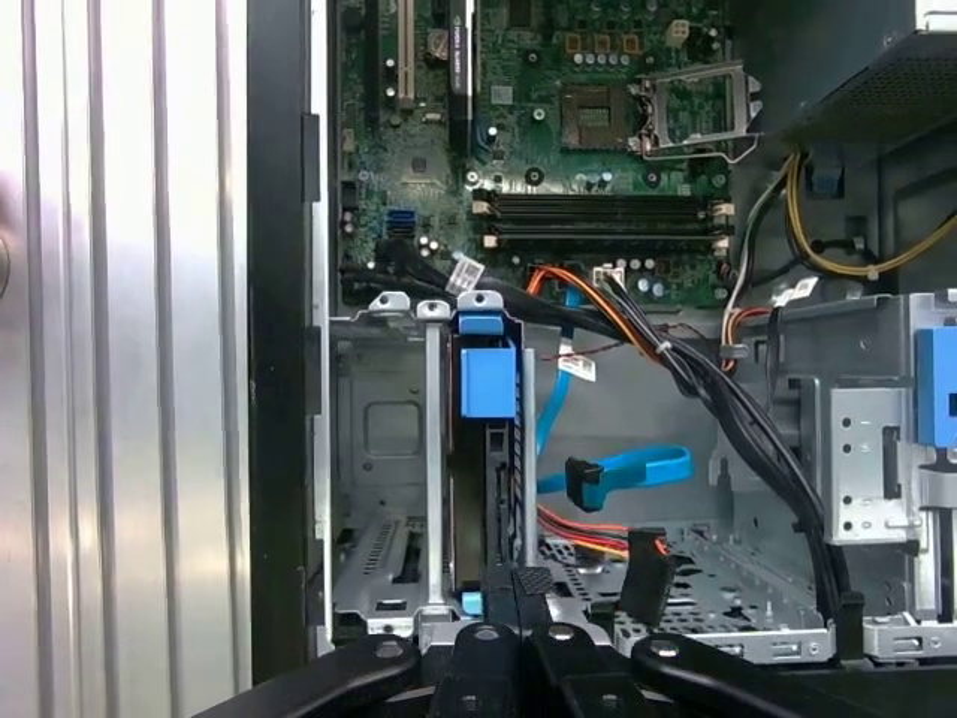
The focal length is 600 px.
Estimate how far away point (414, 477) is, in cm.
37.7
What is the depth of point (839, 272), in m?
0.339
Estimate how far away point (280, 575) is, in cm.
20.4
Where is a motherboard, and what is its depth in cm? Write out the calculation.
Position in the image: (519, 133)
Edge pixels: (340, 154), (728, 154)
Size in pixels = 728 − 340 = 388 px
Actual size ≈ 23.6 cm
Distance from the camera = focal length × actual size / size in pixels = 600 × 23.6 / 388 = 36.5 cm
